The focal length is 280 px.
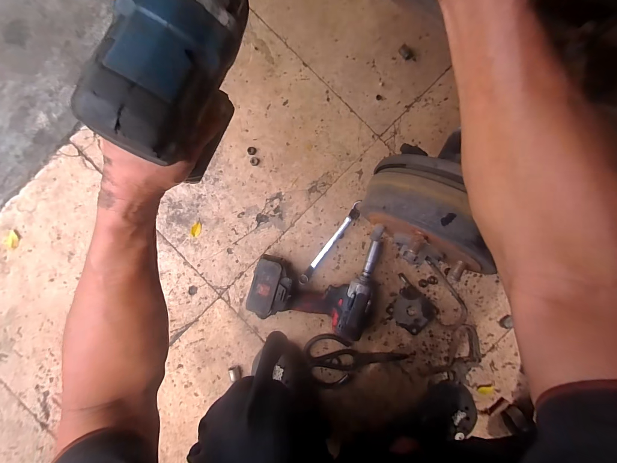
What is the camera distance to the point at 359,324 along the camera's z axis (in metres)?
0.56

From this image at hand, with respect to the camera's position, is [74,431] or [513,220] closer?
[513,220]

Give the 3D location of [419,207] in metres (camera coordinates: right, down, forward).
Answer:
(0.105, -0.023, 0.266)

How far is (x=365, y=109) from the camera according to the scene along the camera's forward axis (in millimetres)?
618

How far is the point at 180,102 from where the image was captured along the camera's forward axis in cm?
14.4

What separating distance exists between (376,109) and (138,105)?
1.889ft

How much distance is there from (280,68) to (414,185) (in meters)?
0.50

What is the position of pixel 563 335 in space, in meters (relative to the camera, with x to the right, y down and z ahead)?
(0.148, 0.060, 0.163)

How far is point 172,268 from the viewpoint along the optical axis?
62.4 cm

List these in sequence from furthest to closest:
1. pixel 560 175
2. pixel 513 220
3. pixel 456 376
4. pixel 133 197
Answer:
pixel 456 376 > pixel 133 197 > pixel 513 220 > pixel 560 175

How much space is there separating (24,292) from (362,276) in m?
0.77

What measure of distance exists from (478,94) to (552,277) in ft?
0.42

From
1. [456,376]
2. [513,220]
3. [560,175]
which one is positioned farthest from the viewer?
[456,376]

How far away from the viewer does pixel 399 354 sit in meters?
0.61

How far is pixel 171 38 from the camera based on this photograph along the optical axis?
13.7 centimetres

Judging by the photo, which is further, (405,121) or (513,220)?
(405,121)

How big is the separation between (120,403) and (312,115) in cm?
58.1

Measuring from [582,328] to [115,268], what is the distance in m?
0.32

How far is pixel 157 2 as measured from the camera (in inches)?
5.28

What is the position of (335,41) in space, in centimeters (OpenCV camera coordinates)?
(5.9, -41.8, 61.9)

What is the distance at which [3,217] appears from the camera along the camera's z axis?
641 mm

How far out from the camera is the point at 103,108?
128mm

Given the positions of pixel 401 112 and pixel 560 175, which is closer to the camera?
pixel 560 175
